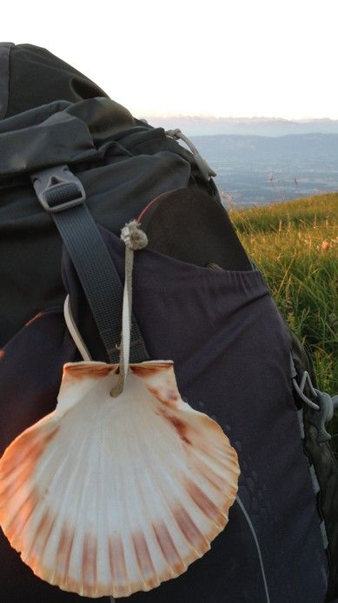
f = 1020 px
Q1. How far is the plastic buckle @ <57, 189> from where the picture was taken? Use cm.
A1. Around 56.1 centimetres.

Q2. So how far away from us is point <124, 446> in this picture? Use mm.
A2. Its depth is about 503 millimetres.

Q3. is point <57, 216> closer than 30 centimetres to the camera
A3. no

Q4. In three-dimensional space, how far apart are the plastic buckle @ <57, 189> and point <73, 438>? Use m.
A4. Just about 0.144 metres.

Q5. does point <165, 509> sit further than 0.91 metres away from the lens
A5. no

